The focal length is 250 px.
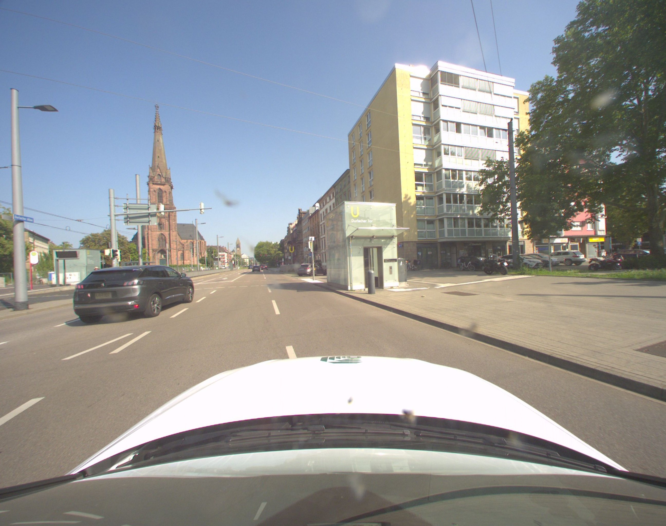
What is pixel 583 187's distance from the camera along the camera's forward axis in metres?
20.5

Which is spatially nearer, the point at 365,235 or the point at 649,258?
the point at 365,235

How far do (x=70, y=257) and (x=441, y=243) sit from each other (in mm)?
39717

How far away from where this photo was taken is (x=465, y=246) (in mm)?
30329

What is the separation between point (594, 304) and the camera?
722 centimetres

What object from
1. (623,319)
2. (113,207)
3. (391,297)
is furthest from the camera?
(113,207)

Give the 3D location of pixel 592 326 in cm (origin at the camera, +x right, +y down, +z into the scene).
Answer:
(527, 132, 514)

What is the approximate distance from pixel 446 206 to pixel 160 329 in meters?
28.2

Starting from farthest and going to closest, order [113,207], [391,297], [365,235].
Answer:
[113,207] > [365,235] > [391,297]

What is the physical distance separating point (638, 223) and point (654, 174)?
36.3 feet

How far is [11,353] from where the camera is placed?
5111mm

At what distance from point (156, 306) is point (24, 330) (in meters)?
3.57

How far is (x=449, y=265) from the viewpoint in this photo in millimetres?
29026

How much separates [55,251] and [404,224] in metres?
40.1

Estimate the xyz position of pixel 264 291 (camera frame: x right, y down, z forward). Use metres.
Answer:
(-4.17, 1.71, 14.24)

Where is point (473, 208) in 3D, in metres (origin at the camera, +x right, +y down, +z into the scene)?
(15.75, -6.12, 28.89)

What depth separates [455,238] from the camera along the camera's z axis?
91.7ft

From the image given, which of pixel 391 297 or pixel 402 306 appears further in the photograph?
pixel 391 297

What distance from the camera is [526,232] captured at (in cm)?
1950

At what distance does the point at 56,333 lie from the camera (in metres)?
6.61

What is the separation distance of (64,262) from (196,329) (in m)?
32.2

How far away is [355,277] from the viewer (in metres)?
12.1

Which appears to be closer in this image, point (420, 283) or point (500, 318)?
point (500, 318)
